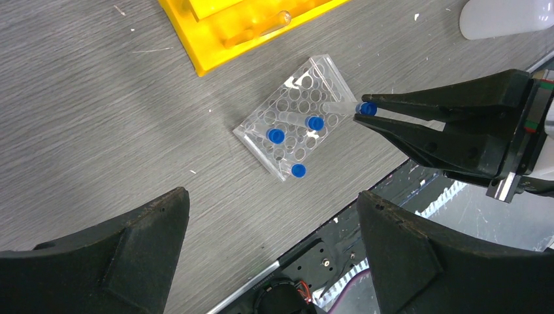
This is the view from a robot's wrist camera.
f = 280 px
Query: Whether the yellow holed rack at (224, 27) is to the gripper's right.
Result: No.
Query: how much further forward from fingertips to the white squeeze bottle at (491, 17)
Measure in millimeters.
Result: Roughly 317 millimeters.
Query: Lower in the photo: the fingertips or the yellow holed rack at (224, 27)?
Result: In the photo, the fingertips appear lower than the yellow holed rack at (224, 27).
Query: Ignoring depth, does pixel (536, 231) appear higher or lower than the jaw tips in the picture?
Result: In the picture, pixel (536, 231) appears lower than the jaw tips.
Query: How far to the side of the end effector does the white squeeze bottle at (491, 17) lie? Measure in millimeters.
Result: About 302 millimeters to the right.
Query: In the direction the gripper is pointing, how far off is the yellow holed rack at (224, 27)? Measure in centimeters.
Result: Roughly 19.5 centimeters.
